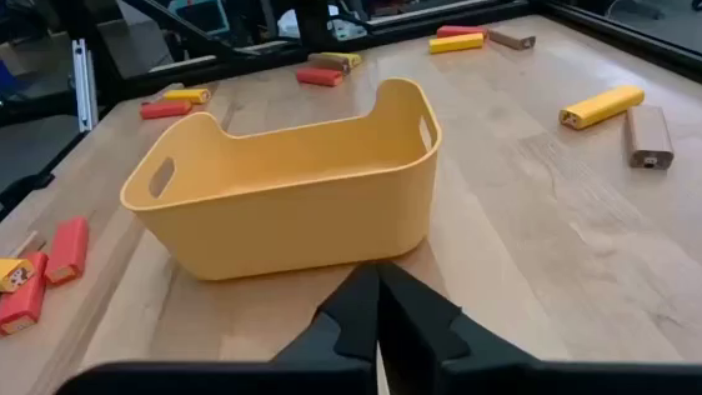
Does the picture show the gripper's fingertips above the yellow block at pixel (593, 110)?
no
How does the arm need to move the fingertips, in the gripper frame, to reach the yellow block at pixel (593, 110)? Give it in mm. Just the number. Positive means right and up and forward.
212, 11, 262
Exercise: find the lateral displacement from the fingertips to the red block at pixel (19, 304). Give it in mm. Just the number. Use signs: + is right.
-241
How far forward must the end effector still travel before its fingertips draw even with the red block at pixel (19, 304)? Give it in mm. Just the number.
147
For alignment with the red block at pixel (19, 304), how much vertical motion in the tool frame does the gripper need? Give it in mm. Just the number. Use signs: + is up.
-111
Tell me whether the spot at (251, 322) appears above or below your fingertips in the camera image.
below
